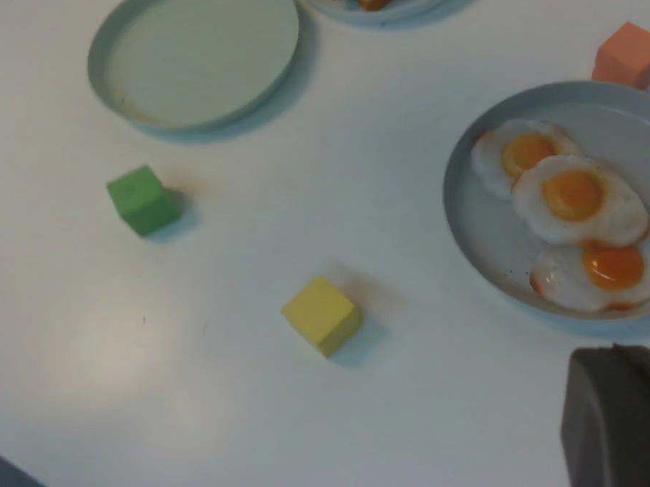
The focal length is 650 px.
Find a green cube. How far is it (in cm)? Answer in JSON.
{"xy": [142, 200], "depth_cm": 47.5}
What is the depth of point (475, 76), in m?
0.522
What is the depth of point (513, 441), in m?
0.394
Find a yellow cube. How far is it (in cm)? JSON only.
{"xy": [320, 315], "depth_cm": 41.0}
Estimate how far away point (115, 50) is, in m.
0.598
